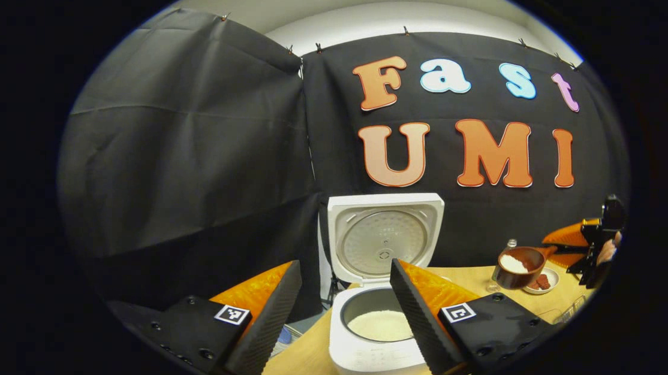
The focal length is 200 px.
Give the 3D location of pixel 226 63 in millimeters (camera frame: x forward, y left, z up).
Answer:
(512, 432, 553)

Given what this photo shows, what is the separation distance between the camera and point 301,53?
101.2cm

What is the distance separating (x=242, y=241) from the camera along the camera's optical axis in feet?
2.017

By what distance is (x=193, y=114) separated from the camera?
16.86 inches

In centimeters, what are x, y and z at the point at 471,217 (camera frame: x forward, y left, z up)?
(64.4, -57.5, -14.7)

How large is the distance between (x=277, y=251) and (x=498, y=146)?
107.1 centimetres

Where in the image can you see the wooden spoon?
(519,265)

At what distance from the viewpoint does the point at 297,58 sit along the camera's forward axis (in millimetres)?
966

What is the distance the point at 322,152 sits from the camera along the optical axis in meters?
1.017

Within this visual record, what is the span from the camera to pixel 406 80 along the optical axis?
0.729 metres

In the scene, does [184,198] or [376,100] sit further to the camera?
[376,100]

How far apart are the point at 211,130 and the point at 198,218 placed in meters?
0.315

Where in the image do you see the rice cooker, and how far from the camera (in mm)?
(378, 327), 327 mm

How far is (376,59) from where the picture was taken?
0.785m

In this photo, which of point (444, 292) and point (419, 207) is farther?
point (419, 207)

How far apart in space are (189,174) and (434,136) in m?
0.895

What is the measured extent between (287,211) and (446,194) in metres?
0.703

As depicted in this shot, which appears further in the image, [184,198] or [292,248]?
[292,248]

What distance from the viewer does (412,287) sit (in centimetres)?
9.4
